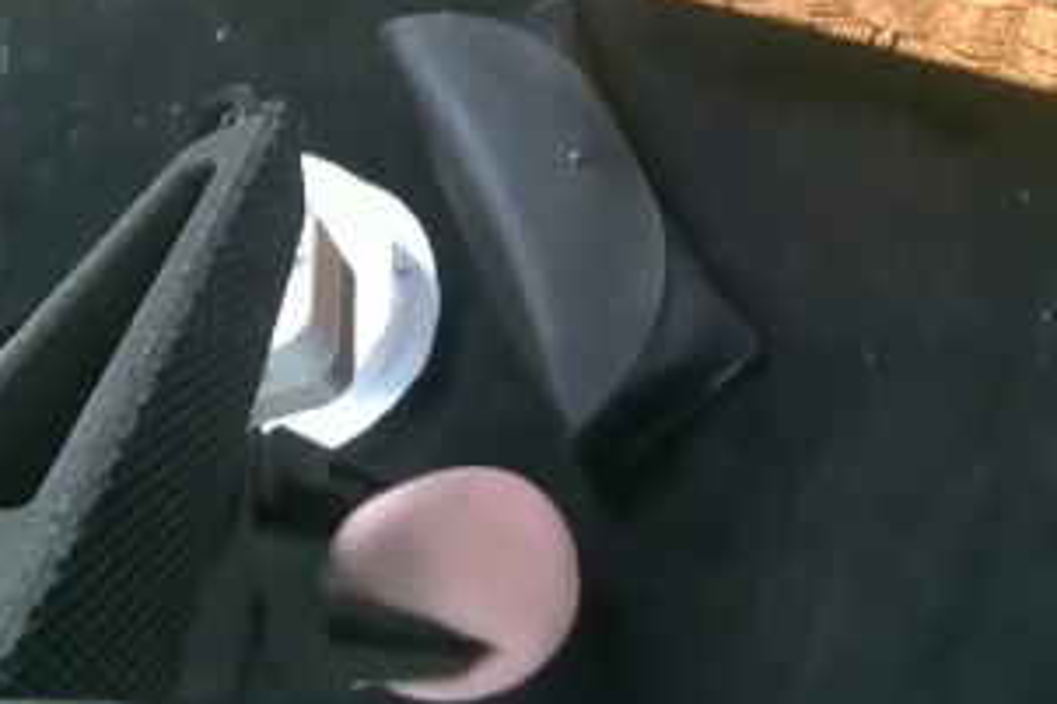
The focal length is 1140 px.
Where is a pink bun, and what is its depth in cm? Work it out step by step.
Location: (453, 548)
Edge pixels: (404, 483), (524, 681)
Span in pixels = sqrt((524 - 404)^2 + (681 - 483)^2) = 232 px
Actual span: about 6.6 cm
Depth = focal length * actual span / span in pixels = 1140 * 6.6 / 232 = 32.4 cm
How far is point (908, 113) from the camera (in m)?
0.389
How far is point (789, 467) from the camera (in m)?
0.359
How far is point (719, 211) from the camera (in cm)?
39.6
